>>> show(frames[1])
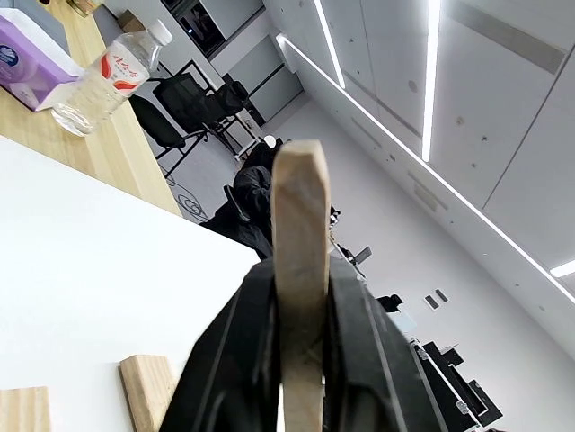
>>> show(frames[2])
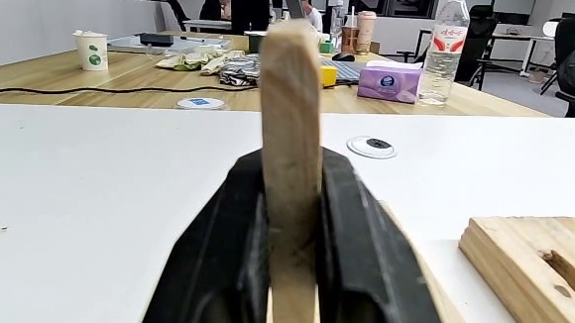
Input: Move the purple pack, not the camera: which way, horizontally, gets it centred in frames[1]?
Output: right
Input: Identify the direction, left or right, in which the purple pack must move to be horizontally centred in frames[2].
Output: left
